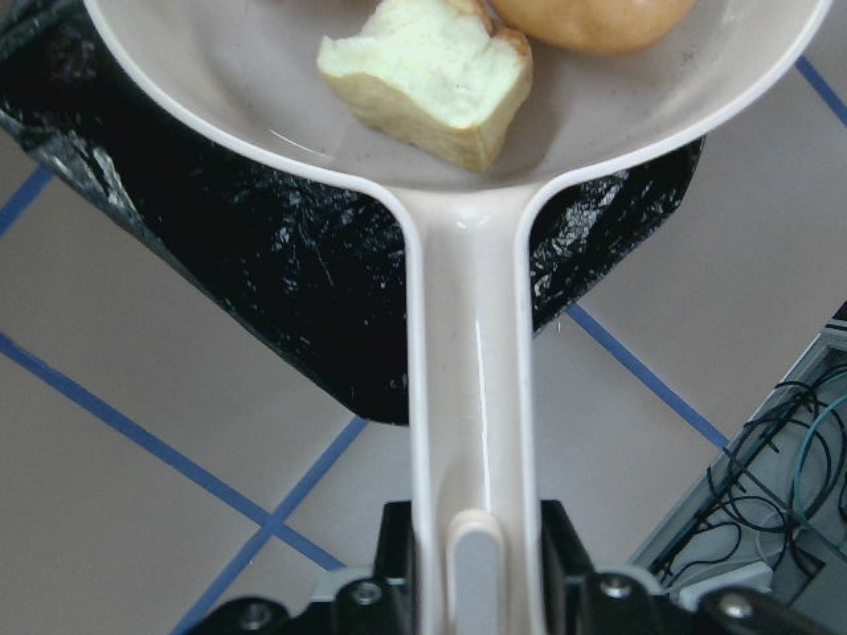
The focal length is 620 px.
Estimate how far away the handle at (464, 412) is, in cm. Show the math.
Real size ≈ 2.9 cm
Endpoints: (410, 413), (530, 411)
Size in pixels = √((530 - 410)² + (413 - 411)²) = 120 px
Distance = focal length × real size / size in pixels = 620 × 2.9 / 120 = 15.0 cm
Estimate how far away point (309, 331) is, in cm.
27.0
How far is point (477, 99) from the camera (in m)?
0.211
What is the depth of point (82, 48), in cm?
23.9
